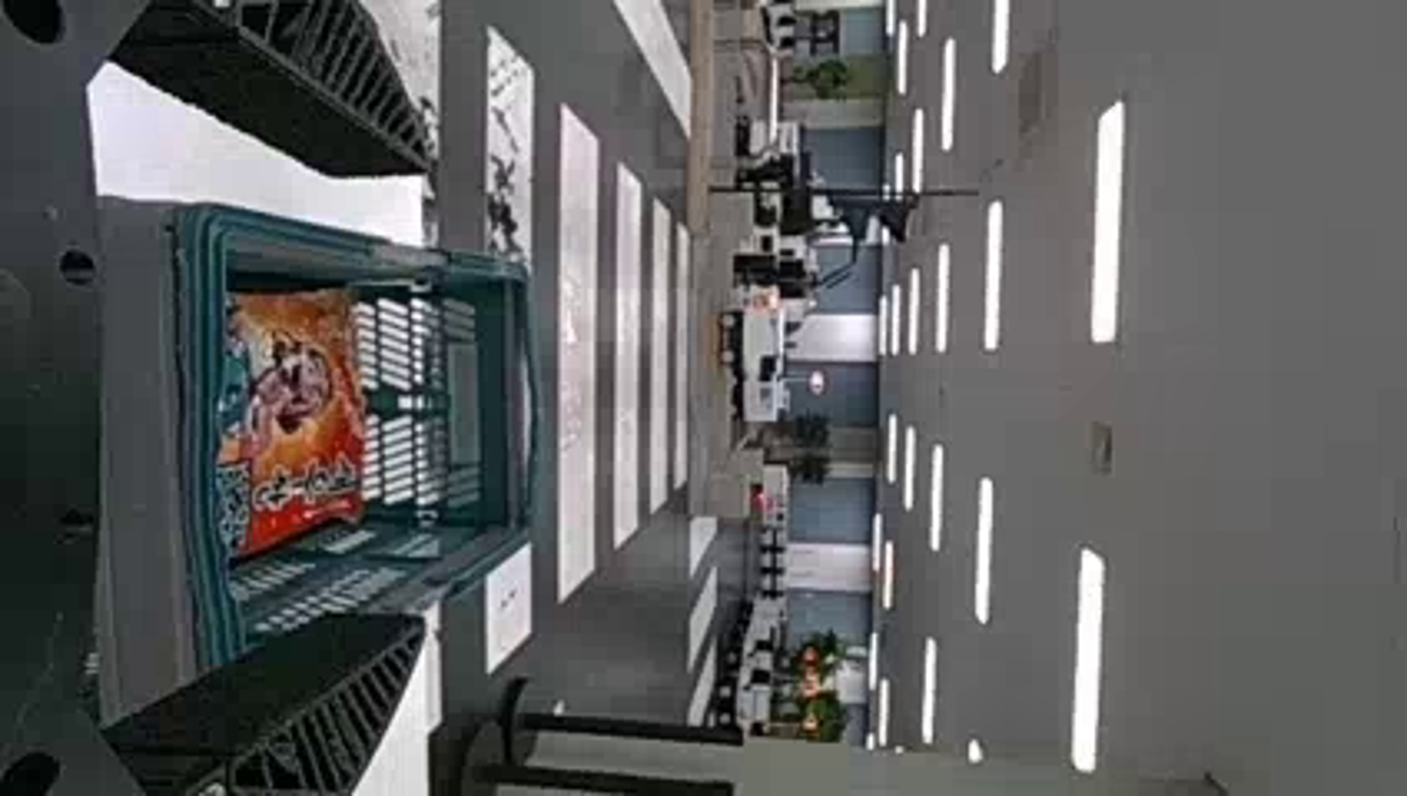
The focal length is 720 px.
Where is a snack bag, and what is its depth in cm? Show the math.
Location: (290, 379)
Endpoints: (290, 293), (290, 535)
Size in the image = 535 - 293 = 242 px
Physical size ≈ 15.3 cm
Depth = focal length × physical size / size in the image = 720 × 15.3 / 242 = 45.5 cm
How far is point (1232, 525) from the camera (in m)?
2.702
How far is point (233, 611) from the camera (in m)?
0.252
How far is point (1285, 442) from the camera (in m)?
2.422
